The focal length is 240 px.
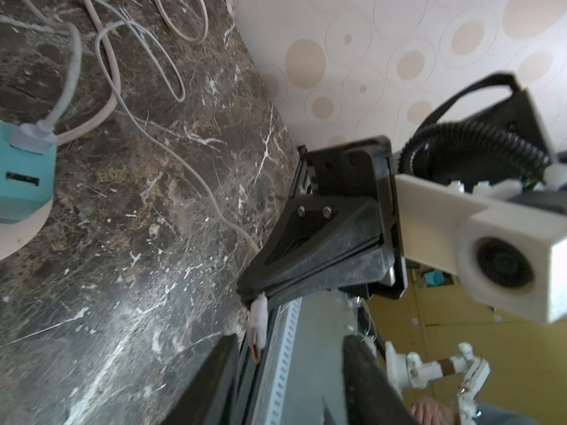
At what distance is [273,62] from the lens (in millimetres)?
608

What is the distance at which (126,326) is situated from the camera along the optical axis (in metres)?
0.223

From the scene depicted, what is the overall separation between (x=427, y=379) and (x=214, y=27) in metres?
1.189

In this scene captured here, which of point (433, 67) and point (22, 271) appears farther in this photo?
point (433, 67)

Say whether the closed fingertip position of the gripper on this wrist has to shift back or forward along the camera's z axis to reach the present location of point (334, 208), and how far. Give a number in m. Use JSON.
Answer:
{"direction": "forward", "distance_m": 0.042}

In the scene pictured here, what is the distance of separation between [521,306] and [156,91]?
38.0 cm

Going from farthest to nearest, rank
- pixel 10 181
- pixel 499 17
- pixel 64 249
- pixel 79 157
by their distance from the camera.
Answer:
1. pixel 499 17
2. pixel 79 157
3. pixel 64 249
4. pixel 10 181

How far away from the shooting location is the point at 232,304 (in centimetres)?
34.1

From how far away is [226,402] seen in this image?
0.261 feet

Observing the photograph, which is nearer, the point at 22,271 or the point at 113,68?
the point at 22,271

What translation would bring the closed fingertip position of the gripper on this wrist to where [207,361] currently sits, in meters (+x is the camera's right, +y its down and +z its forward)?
(-0.028, -0.004, -0.015)

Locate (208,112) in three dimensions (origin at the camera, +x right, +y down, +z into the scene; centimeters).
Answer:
(-12.0, -15.1, 38.4)

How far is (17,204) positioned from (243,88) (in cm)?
43.9

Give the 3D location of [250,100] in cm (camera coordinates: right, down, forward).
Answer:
(-7.0, -22.5, 51.1)

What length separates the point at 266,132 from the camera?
0.538m

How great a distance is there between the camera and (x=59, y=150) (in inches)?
8.20

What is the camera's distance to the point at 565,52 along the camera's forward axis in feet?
1.561

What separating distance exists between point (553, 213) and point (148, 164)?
0.321 m

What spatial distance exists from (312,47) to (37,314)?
645mm

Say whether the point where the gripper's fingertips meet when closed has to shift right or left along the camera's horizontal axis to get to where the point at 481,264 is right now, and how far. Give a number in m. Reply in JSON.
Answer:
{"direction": "right", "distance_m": 0.080}

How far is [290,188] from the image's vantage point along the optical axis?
58.5cm

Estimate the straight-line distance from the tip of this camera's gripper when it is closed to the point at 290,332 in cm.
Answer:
38.2

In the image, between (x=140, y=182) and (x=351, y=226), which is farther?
(x=140, y=182)

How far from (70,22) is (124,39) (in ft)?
0.176

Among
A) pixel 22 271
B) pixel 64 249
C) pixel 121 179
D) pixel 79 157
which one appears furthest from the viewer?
pixel 121 179

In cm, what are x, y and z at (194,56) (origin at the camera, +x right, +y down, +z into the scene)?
(-14.3, -23.7, 38.7)

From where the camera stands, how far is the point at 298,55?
1.928 feet
